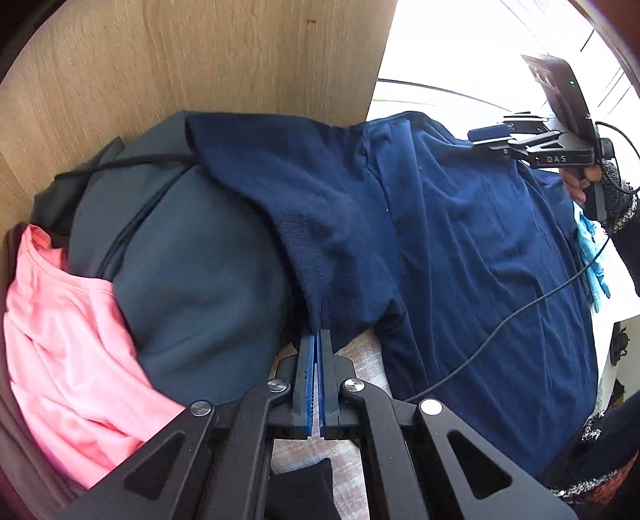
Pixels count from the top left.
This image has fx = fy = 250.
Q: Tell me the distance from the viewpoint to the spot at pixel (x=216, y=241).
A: Looks like 12.6cm.
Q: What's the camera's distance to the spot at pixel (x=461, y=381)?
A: The depth is 16.0cm.
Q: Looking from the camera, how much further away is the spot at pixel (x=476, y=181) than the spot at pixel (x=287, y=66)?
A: 8.4cm behind.
